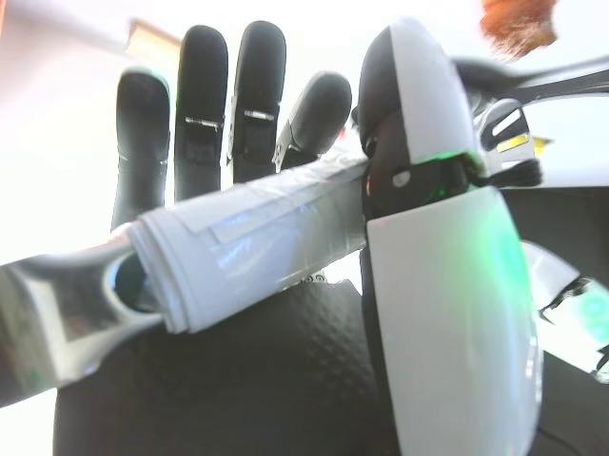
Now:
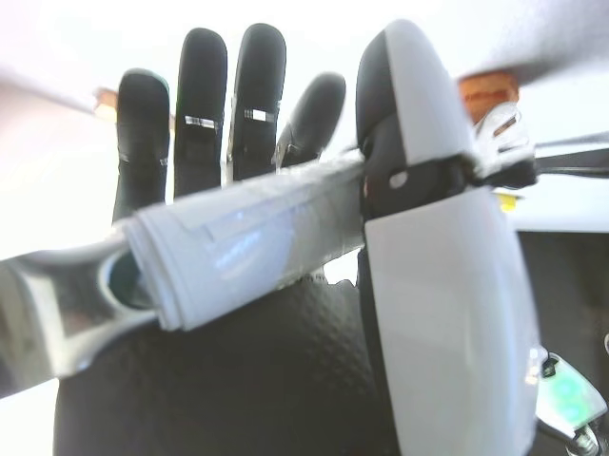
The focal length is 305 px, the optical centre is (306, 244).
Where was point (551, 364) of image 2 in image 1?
[582, 283]
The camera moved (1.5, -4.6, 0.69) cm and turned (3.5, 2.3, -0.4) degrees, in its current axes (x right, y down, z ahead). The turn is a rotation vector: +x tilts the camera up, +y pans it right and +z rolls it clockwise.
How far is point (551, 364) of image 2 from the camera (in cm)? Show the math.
Same point in image 1: (582, 283)
Lens distortion: too large to triangulate
Depth ≈ 22.2 cm
